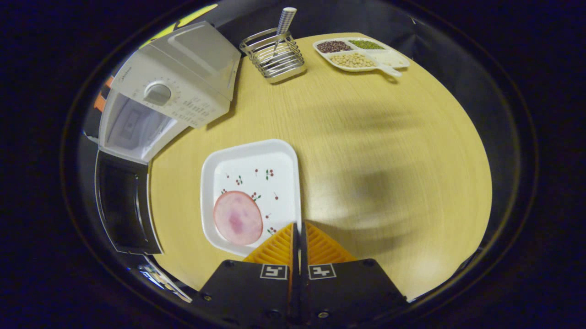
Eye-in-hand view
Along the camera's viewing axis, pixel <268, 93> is 20.5 centimeters out.
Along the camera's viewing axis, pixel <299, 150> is 16.8 centimeters out.
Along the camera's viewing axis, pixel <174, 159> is 25.2 centimeters out.
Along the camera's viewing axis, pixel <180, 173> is 23.2 centimeters out.
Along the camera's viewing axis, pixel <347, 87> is 16.7 centimeters out.
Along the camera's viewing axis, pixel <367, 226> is 12.7 centimeters out.
